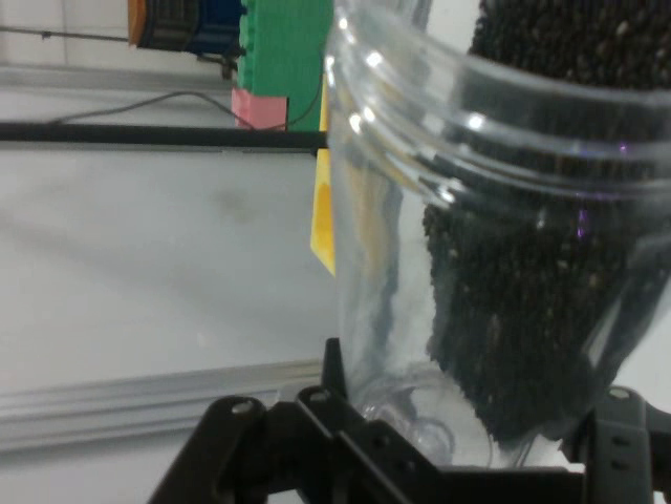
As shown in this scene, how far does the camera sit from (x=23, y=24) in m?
3.203

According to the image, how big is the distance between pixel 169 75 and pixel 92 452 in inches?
118.66

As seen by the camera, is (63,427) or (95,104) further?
(95,104)

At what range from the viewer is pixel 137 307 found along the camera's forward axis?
3.972 ft

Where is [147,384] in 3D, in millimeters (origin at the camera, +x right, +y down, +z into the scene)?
(-274, 193, 929)

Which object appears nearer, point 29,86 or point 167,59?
point 29,86

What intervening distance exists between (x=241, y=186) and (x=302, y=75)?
1.953 ft

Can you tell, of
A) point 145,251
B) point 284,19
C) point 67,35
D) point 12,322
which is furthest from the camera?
point 67,35

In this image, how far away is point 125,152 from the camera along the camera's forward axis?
2.075m

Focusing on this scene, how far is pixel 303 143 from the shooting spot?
2.454ft

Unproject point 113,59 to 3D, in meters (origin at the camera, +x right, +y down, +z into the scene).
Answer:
(-1.183, -1.028, 3.411)

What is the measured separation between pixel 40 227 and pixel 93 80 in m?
2.090

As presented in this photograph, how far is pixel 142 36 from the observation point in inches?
103.62

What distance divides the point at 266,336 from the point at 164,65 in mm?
2775

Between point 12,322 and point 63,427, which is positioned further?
point 12,322

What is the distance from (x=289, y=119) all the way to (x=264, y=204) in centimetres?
67.4

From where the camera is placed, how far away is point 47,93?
2.988 m

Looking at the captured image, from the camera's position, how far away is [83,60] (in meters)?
3.364

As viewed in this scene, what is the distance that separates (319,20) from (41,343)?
1543mm

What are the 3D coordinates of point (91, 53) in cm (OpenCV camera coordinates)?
(-128.1, -104.6, 336.3)

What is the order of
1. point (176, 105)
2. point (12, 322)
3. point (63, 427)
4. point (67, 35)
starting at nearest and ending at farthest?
point (63, 427), point (12, 322), point (176, 105), point (67, 35)

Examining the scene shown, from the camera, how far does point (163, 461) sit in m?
0.849

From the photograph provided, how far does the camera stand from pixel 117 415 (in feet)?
2.911
